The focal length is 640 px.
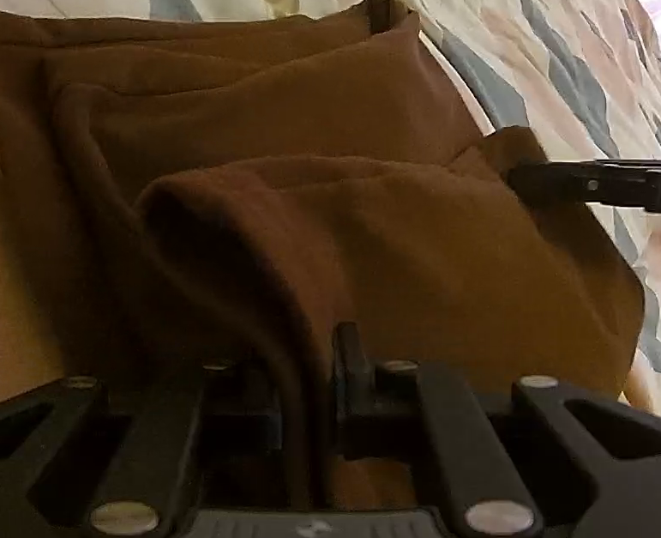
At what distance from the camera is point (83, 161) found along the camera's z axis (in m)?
0.152

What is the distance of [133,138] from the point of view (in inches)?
6.55

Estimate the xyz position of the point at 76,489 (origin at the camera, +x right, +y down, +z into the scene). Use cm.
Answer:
(-3.4, 3.1, 7.8)

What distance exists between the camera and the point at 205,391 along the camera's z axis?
10.0 centimetres

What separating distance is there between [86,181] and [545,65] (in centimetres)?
53.5

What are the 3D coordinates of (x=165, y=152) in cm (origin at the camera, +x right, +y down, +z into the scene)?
(-4.6, -3.2, 17.1)

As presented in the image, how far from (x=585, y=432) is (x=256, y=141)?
0.464 feet

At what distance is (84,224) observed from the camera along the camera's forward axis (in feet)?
0.505

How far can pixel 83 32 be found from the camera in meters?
0.171

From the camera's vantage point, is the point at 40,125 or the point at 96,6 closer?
the point at 40,125

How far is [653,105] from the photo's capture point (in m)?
0.970

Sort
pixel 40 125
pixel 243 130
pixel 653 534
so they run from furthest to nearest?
pixel 243 130 → pixel 40 125 → pixel 653 534

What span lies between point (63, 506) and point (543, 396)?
0.227 feet

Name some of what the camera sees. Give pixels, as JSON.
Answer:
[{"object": "brown garment", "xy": [240, 148]}]

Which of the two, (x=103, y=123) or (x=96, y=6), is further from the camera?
(x=96, y=6)

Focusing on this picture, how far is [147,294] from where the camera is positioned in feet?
0.485

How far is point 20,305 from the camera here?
14.2 centimetres

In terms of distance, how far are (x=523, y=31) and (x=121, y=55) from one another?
0.505 m
